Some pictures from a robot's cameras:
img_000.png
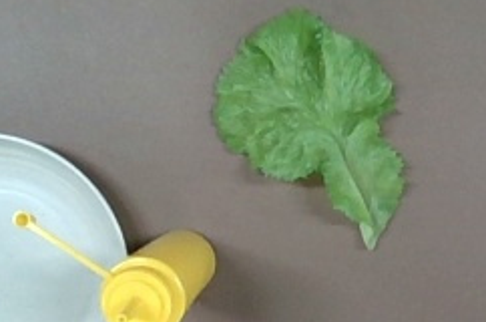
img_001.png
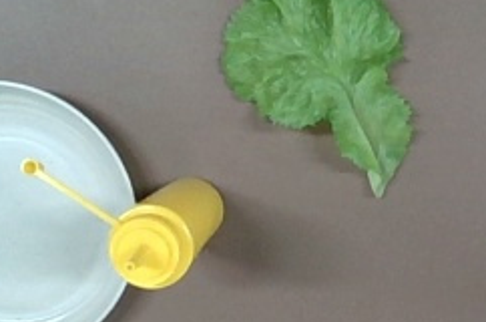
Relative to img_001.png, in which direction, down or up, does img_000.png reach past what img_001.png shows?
up

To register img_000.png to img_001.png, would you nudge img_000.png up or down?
up

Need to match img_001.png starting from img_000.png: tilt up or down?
down

